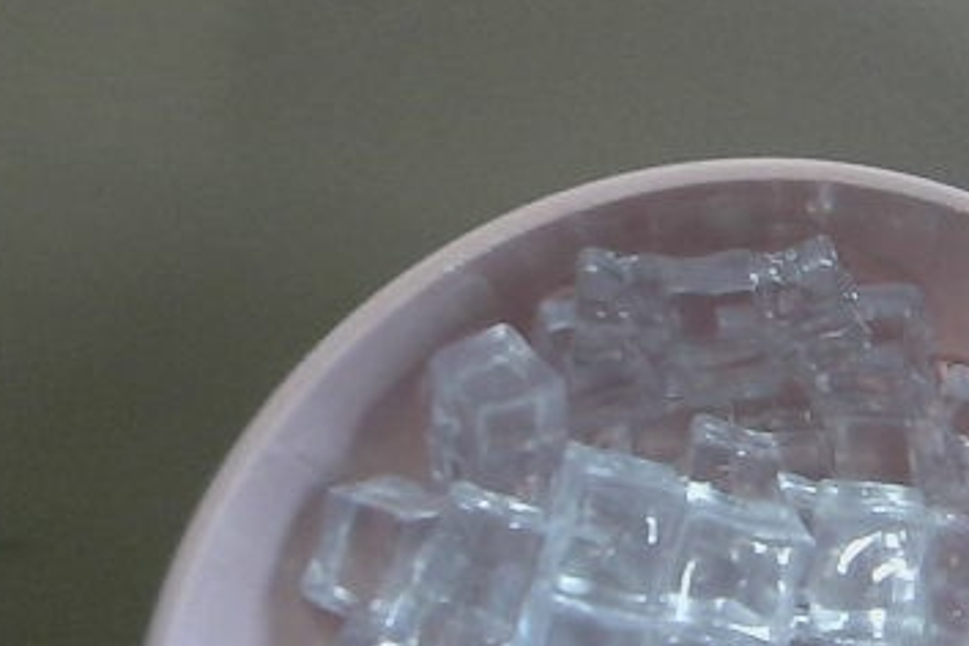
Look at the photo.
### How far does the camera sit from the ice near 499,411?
Approx. 9.9 in

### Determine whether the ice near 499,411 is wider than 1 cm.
Yes

